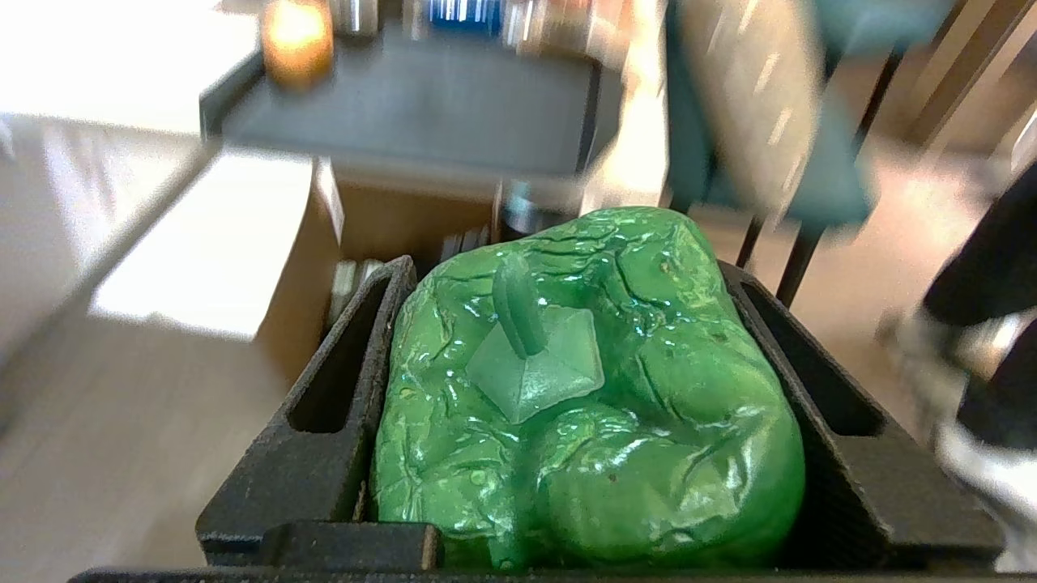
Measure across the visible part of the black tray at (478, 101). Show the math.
Physical size ≈ 42.1 cm
Opposite edges: (220, 80), (618, 113)
Size in the image = sqrt((618 - 220)^2 + (113 - 80)^2) = 399 px
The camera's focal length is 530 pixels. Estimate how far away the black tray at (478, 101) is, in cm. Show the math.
Depth = focal length * physical size / size in the image = 530 * 42.1 / 399 = 55.9 cm
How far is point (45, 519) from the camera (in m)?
1.032
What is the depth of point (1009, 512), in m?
1.091
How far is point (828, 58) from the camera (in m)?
1.348
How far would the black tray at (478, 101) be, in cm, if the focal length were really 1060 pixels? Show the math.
Depth = focal length * physical size / size in the image = 1060 * 42.1 / 399 = 111.8 cm
